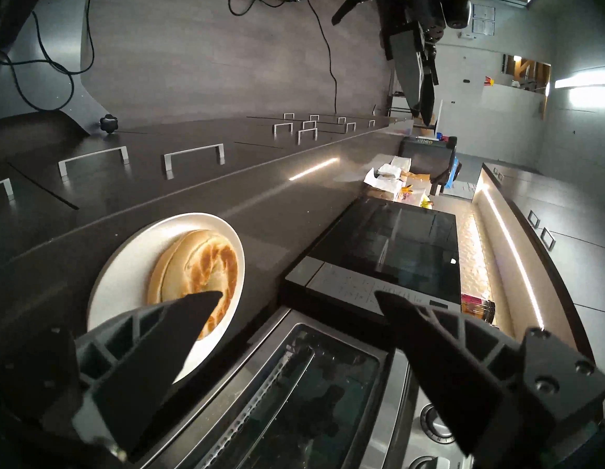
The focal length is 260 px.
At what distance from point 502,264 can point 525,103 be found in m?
4.68

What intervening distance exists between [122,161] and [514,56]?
6388mm

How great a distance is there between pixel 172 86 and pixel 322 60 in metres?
1.62

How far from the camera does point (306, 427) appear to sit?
0.26 metres

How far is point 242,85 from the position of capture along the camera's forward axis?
1365mm

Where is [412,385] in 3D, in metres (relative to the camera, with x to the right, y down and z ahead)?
(0.137, 0.188, 0.295)

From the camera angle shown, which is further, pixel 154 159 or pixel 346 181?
pixel 346 181

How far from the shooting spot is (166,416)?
0.25m

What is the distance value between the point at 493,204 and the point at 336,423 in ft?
5.50

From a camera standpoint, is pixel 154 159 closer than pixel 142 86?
Yes

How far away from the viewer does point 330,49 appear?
2.18 meters

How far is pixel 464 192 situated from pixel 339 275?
2.28 m

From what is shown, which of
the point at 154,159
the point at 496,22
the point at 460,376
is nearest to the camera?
the point at 460,376

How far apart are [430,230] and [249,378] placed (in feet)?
1.79

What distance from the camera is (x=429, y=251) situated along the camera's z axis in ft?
1.77

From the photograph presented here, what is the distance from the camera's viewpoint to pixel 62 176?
294 millimetres

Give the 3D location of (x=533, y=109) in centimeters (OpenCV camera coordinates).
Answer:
(411.2, -220.5, 366.3)

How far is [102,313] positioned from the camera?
166 mm

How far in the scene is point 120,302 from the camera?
18.3 cm

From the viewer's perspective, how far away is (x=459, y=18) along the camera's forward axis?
231 millimetres

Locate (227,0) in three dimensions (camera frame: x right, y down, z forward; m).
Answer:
(-0.379, -1.182, 1.071)

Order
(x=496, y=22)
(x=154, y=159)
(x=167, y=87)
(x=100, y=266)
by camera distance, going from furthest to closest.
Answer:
(x=496, y=22) > (x=167, y=87) > (x=154, y=159) > (x=100, y=266)

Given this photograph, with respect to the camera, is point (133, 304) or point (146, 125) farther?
point (146, 125)
